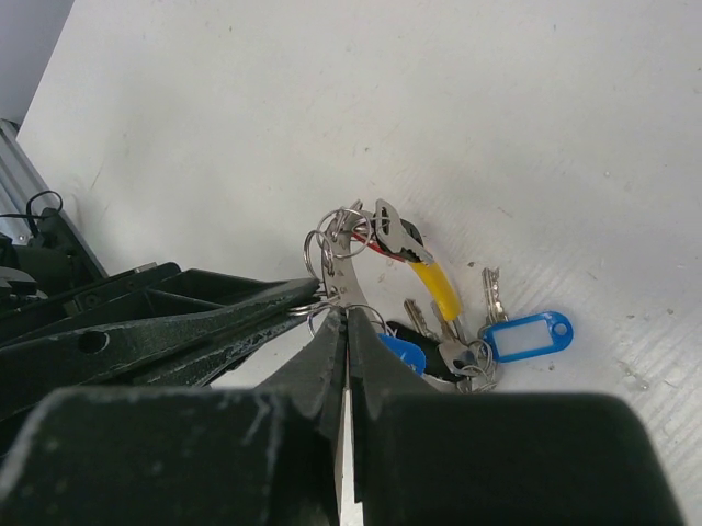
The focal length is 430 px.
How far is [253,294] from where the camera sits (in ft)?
0.591

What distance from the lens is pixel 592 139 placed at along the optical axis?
0.758ft

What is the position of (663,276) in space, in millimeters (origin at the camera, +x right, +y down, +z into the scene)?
(155, 5, 210)

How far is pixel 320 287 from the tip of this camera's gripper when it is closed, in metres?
0.028

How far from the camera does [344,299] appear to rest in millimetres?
173

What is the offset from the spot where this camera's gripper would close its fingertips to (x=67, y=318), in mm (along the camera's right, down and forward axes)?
(-107, 2, 11)

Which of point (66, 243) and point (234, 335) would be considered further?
point (66, 243)

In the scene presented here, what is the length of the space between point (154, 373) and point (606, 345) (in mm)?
214

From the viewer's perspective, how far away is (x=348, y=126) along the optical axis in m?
0.310

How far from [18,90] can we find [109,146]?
27.0 cm

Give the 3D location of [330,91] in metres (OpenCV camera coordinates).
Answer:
(-0.017, -0.132, 0.321)

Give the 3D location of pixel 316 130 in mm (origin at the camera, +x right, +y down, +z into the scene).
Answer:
(-28, -103, 324)

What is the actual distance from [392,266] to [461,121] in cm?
10.3

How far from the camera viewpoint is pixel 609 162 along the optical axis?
226 mm

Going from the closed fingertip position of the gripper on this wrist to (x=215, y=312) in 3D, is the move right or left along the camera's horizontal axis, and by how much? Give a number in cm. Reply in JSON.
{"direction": "left", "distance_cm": 4.9}

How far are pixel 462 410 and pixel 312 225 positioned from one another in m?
0.291

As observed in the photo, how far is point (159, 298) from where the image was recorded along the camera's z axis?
0.183 m

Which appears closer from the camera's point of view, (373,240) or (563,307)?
(373,240)

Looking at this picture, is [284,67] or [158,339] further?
[284,67]

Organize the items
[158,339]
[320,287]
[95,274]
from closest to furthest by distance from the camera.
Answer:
1. [158,339]
2. [320,287]
3. [95,274]

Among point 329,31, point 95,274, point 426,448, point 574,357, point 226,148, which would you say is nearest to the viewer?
point 426,448

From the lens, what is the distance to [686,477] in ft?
0.654

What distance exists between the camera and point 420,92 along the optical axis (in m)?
0.284

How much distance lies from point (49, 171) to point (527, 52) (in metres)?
0.551

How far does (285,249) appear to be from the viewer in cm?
32.9

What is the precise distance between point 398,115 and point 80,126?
16.23 inches

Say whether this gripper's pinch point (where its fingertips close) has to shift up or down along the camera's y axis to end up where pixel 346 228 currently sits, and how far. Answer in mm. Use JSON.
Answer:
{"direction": "up", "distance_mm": 34}
